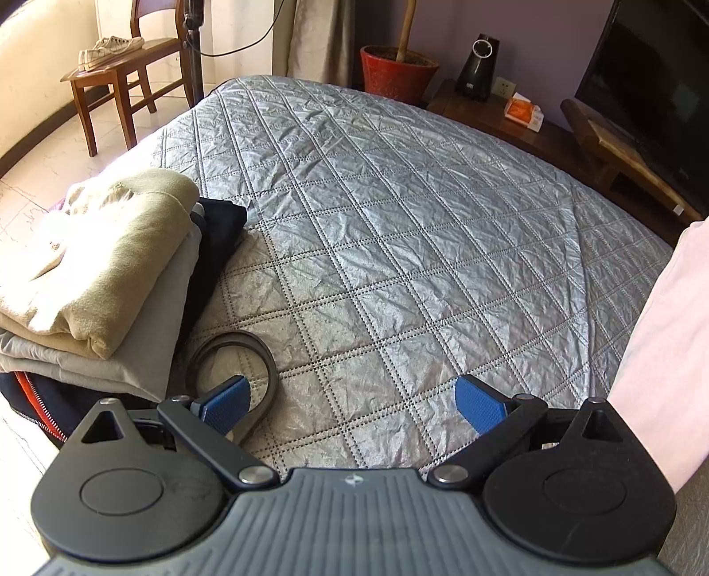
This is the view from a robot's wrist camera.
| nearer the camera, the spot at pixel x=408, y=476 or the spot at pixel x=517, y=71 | the spot at pixel x=408, y=476 |
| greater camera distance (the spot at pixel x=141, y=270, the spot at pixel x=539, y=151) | the spot at pixel x=539, y=151 |
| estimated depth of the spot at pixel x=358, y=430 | 217 mm |
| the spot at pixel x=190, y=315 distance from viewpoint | 234 mm |
